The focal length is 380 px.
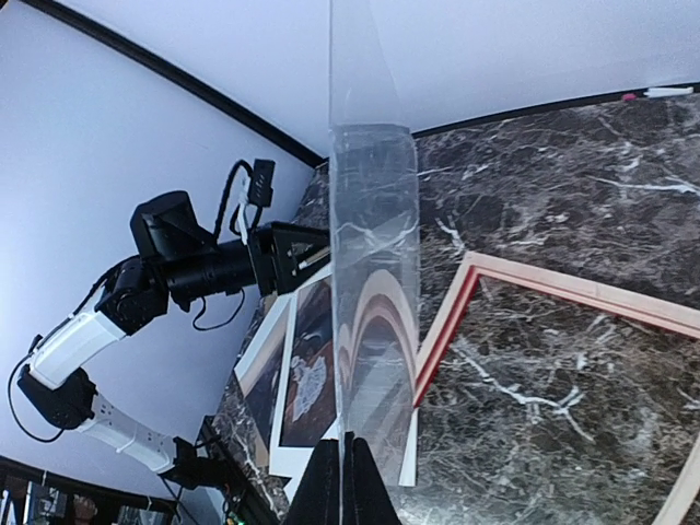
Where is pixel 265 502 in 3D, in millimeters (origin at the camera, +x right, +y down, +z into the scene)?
(-19, 61, 81)

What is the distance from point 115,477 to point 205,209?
0.713m

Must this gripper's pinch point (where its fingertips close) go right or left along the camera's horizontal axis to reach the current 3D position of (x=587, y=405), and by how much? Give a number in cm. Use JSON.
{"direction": "right", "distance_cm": 22.5}

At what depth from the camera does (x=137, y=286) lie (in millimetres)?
366

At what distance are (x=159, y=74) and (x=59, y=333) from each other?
64.4 centimetres

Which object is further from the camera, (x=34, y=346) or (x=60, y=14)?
(x=60, y=14)

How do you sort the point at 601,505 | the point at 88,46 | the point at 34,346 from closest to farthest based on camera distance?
the point at 601,505
the point at 34,346
the point at 88,46

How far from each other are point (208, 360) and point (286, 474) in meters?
0.403

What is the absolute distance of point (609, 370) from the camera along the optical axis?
0.270 meters

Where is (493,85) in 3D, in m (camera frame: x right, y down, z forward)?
(0.226, -0.261, 0.477)

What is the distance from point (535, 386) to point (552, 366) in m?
0.026

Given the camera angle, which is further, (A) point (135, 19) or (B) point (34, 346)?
(A) point (135, 19)

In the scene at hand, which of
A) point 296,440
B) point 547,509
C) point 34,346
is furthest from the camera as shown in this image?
point 296,440

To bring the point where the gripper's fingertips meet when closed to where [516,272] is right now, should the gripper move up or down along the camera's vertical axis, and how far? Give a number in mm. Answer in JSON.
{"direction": "up", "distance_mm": 41}

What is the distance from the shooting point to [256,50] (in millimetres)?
609

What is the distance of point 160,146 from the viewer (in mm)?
764

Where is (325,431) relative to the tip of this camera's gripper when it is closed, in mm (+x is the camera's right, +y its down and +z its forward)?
(-22, 196, 422)

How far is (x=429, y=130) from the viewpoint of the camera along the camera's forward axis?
2.065 feet

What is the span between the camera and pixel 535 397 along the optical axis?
1.042 feet

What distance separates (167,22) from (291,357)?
0.698m

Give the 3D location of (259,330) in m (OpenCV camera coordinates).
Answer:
(-0.175, 0.147, 0.798)

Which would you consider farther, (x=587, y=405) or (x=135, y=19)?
(x=135, y=19)

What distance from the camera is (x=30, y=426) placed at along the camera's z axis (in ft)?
1.978

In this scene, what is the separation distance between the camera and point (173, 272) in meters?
0.389

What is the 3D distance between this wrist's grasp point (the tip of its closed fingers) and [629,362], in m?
0.308

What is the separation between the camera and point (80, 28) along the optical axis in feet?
1.964

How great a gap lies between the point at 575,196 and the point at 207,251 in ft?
1.382
